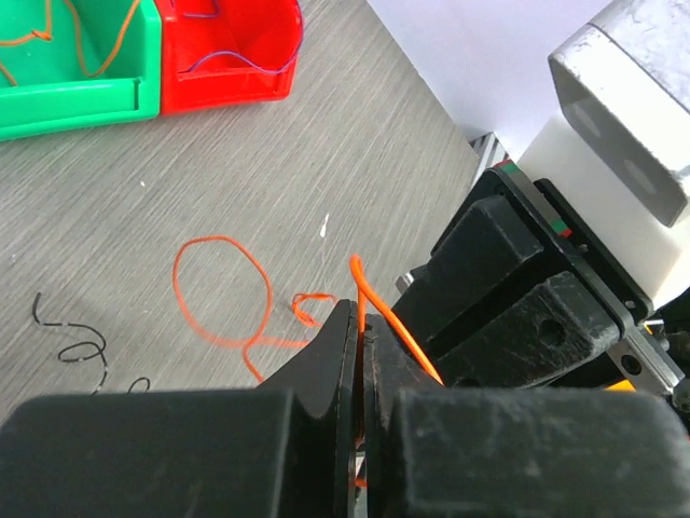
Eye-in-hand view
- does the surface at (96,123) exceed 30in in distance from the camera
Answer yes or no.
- no
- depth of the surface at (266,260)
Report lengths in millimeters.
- 398mm
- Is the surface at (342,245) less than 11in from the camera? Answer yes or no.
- no
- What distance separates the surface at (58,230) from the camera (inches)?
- 11.9in
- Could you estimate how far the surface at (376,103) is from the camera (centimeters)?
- 53.1cm
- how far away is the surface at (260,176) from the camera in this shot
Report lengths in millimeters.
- 409mm
